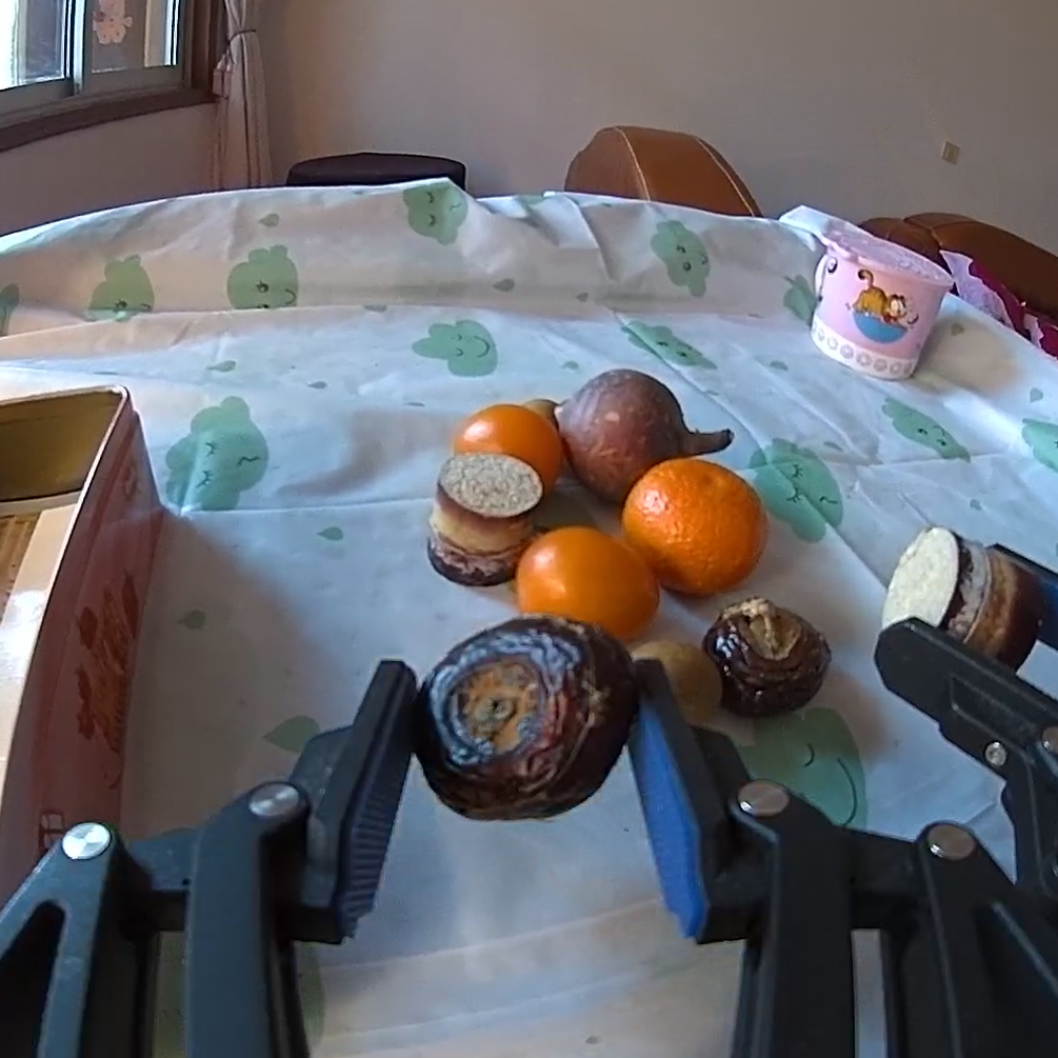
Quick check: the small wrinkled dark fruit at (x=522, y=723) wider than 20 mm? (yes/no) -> yes
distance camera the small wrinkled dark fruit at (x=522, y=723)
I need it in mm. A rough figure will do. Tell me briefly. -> The small wrinkled dark fruit at (x=522, y=723) is at a depth of 102 mm.
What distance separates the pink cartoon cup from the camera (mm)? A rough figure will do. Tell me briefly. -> In camera coordinates, the pink cartoon cup has a depth of 362 mm.
